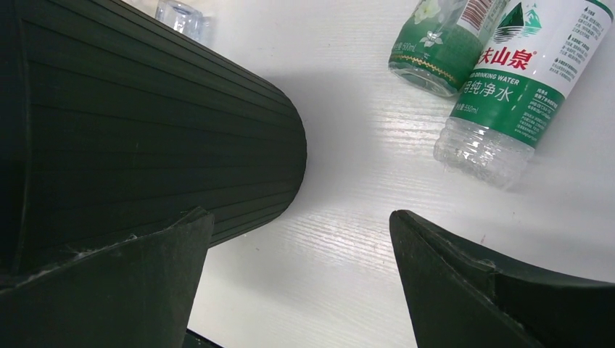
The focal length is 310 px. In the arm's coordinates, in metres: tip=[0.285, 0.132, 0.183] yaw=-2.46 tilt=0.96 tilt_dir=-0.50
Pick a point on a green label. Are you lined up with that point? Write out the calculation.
Green label: pixel (509, 103)
Where the gripper would land if lowered vertically: (387, 189)
Error right in the picture ≈ 0.095 m
Error up in the picture ≈ 0.063 m
Picture right, in the arm's axes = (cos(yaw), sin(yaw)) = (cos(-2.46), sin(-2.46)) = (-0.777, -0.630)
Picture up, in the arm's axes = (-sin(yaw), cos(yaw)) = (0.630, -0.777)
Move = error right * picture right + error up * picture up = 0.095 * (-0.777, -0.630) + 0.063 * (0.630, -0.777) = (-0.034, -0.109) m
Goal = tip + move = (0.285, 0.132) + (-0.034, -0.109) = (0.251, 0.023) m
Distance to move = sqrt((-0.034)^2 + (-0.109)^2) = 0.114 m
Lined up (within 0.02 m)? 0.114 >= 0.02, so no
